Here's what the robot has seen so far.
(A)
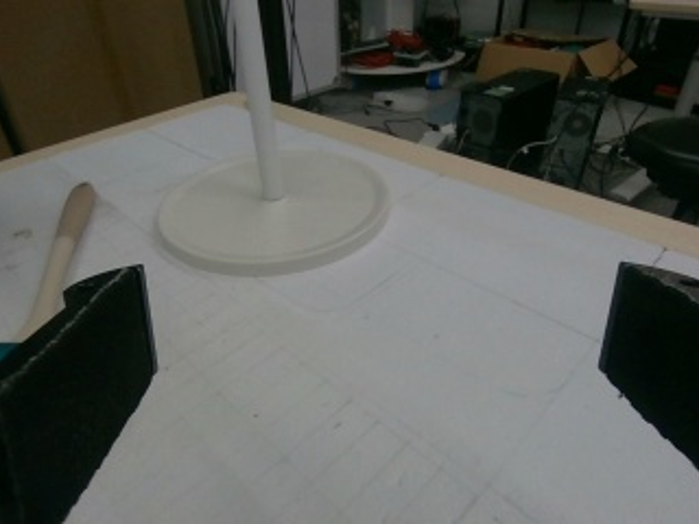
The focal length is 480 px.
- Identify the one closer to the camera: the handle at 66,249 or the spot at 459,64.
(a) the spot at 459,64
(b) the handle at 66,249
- (b)
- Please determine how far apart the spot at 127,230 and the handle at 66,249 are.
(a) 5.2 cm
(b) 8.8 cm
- (a)
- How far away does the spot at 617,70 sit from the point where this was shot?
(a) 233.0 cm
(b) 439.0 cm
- (a)
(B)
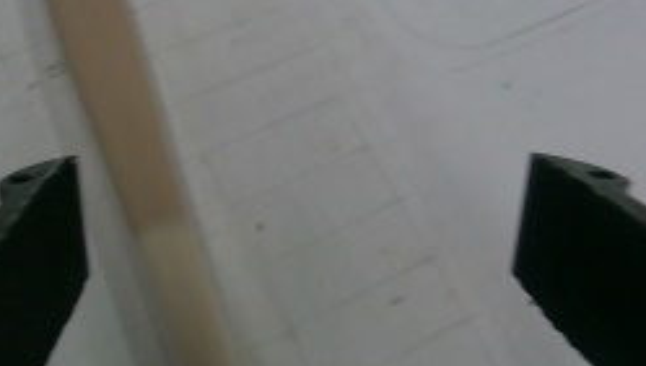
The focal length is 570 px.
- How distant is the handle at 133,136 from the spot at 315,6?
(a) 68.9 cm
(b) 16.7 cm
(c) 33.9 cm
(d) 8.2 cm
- (d)
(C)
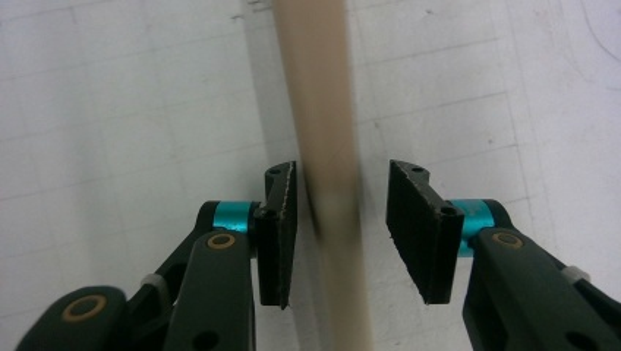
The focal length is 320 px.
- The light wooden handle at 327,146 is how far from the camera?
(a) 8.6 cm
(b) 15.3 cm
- (a)
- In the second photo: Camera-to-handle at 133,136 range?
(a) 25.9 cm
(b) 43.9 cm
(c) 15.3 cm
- (c)
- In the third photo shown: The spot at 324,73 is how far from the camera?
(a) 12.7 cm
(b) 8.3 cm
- (b)
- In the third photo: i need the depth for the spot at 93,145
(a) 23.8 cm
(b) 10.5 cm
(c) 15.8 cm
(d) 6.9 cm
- (b)
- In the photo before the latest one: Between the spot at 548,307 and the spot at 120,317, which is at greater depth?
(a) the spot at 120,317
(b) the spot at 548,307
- (a)
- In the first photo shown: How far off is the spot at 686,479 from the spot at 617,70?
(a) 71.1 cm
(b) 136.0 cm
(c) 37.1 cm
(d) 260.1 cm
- (d)
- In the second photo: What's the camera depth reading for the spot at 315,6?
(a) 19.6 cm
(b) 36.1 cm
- (a)
